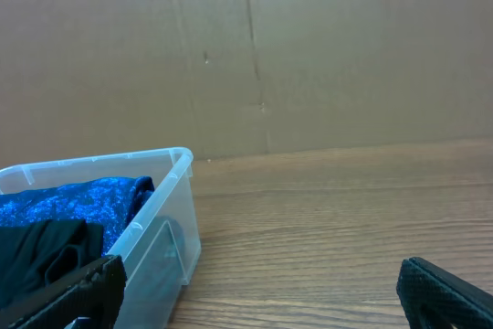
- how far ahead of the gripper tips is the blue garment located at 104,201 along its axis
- I'd say 18.0 cm.
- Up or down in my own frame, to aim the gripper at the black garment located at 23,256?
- The gripper should go down.
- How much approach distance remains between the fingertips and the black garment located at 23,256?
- 10.2 cm.
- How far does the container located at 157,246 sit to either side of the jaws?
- 9.6 cm to the left, more or less.
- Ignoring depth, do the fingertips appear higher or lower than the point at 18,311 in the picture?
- In the picture, the fingertips appear higher than the point at 18,311.
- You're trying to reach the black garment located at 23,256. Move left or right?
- I'm going with left.
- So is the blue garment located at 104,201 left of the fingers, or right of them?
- Left.
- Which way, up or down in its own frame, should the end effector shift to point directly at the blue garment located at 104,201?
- Move the gripper down.
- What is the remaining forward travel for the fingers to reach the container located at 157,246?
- The container located at 157,246: 14.3 cm.
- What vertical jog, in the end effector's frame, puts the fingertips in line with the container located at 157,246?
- Go 11.1 cm down.
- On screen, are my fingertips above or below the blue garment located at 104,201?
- In the image, the fingertips are below the blue garment located at 104,201.
